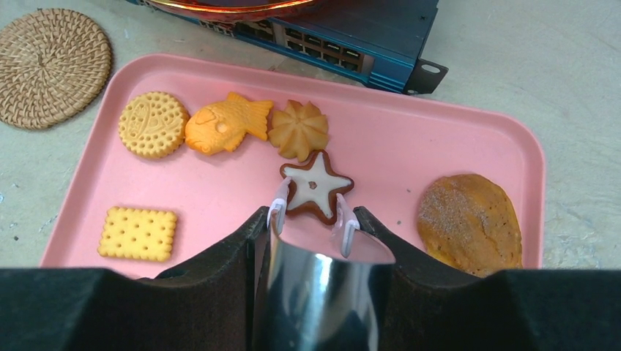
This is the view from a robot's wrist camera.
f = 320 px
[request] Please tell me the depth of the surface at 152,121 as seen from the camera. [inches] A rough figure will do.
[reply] 9 inches
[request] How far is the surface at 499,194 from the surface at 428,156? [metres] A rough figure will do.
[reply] 0.05 metres
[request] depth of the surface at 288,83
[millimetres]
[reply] 226 millimetres
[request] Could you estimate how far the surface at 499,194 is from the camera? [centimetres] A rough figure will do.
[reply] 19 centimetres
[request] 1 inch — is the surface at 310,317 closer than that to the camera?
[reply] no
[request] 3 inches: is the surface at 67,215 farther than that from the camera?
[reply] yes
